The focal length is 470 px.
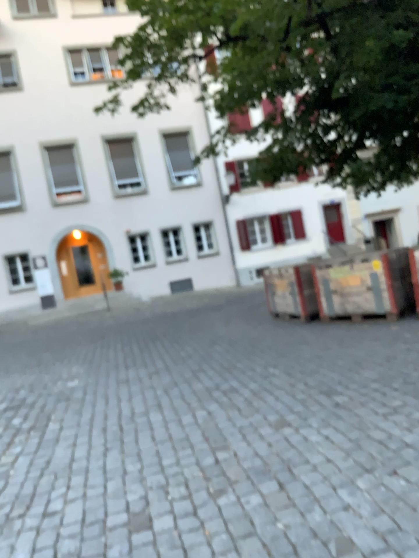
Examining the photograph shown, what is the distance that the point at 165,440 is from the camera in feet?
11.6

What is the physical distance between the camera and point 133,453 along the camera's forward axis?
338 cm

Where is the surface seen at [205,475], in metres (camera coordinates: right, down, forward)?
(-0.02, 1.23, 2.88)

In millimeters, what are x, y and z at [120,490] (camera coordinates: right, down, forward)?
(-534, 1316, 2861)

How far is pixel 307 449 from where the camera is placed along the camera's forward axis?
9.90ft

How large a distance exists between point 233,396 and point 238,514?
1938mm

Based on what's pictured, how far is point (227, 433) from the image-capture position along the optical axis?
3480 millimetres

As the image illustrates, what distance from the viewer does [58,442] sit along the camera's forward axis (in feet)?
12.6

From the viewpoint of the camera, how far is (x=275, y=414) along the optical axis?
3.73m

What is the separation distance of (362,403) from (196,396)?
1574 millimetres

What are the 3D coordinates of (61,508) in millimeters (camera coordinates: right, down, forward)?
(-861, 1375, 2768)

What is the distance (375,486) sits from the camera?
8.10ft

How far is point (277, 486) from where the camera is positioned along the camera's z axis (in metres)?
2.62

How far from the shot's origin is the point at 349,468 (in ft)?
8.82
